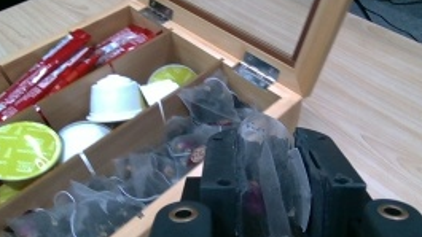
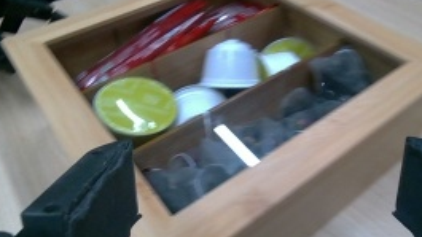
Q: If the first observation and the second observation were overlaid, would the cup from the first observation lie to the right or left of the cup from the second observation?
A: left
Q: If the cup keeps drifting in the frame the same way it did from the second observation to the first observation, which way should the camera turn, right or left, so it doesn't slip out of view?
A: left
